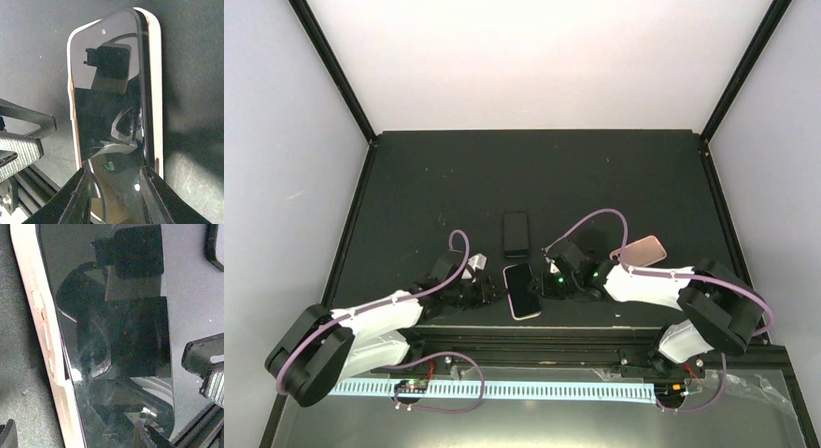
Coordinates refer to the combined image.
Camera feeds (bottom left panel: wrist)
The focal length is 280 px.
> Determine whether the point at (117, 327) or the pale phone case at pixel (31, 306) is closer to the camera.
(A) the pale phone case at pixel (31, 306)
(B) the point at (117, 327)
A
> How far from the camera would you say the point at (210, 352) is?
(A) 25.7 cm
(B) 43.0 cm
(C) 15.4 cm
C
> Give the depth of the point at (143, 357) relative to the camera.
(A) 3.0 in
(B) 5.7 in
B
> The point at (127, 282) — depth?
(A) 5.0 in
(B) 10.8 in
A
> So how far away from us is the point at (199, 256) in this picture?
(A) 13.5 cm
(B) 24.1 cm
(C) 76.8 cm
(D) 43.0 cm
B
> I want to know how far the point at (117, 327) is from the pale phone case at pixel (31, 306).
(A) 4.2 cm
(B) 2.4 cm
A
